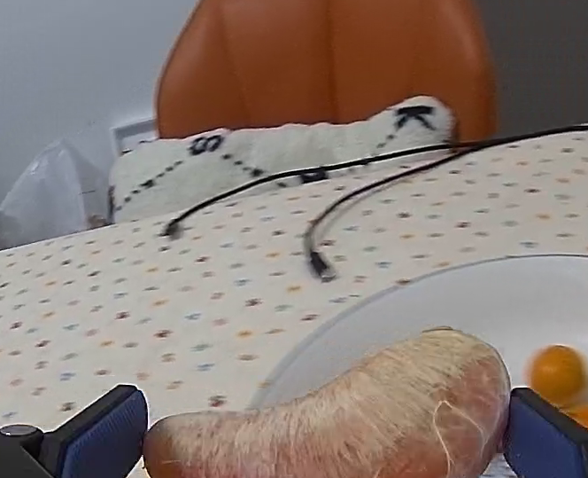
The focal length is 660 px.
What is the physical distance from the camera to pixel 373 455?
106mm

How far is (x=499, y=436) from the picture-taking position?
117 mm

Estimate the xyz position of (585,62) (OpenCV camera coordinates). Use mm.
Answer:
(781, -476, 1616)

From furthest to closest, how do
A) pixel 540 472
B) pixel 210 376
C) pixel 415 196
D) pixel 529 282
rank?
pixel 415 196
pixel 210 376
pixel 529 282
pixel 540 472

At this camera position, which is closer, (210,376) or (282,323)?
(210,376)

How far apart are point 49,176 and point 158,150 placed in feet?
2.72

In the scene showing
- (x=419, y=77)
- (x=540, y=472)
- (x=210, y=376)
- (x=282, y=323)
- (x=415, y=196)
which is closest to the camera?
(x=540, y=472)

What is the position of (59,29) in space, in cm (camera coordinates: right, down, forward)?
(-63.1, -55.7, 163.7)

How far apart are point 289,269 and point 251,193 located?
0.14 meters

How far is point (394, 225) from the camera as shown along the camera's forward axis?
0.43m

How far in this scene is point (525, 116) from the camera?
5.568 ft

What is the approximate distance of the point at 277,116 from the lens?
0.91 meters

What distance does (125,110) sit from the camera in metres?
1.74

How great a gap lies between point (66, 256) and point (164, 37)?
1266 mm

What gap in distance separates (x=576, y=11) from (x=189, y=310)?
155.1 cm

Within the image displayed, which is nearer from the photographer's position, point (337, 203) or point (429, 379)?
point (429, 379)

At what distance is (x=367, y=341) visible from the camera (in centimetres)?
27.6

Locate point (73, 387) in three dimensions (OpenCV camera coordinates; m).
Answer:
(-0.124, 0.082, 0.349)

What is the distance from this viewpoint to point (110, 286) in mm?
450

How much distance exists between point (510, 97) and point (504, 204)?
1.38 metres

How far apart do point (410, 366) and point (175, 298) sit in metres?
0.31

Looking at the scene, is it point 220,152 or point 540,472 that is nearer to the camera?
point 540,472

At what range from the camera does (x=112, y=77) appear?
1695 mm
